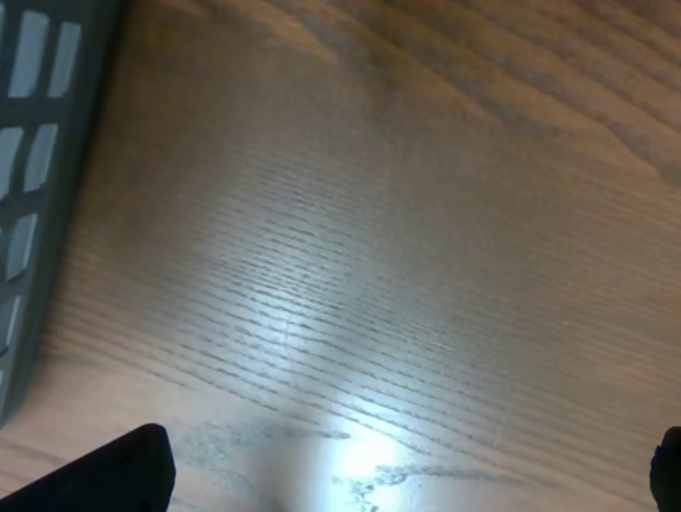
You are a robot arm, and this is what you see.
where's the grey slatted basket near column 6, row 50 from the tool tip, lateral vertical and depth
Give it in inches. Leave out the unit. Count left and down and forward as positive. 4.5, -2.6, 3.4
